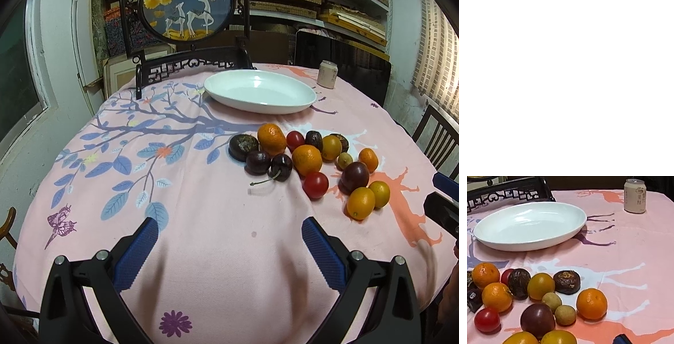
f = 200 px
Operator: Pixel (652, 196) and the empty white oval dish located at (530, 226): which of them is farther from the lens?
Robot: pixel (652, 196)
Operator: Can you tell how far the drink can located at (634, 195) is from the camera?
Robot: approximately 20.0 inches
Operator: Let me check the distance from the empty white oval dish located at (530, 226) to the drink can located at (634, 195).
Robot: approximately 11.5 inches
Operator: which is deeper pixel (469, 261) or pixel (636, 190)
Robot: pixel (636, 190)
Operator: From where this photo was taken, how far away is pixel (522, 249)?
Robot: approximately 13.6 inches
Operator: For this image, determine the depth of pixel (603, 183).
Robot: approximately 48.8 inches
Operator: is pixel (493, 207) further away than 10 inches from cam
Answer yes or no.
Robot: yes
Operator: Report the depth value at pixel (499, 266).
Robot: approximately 13.4 inches
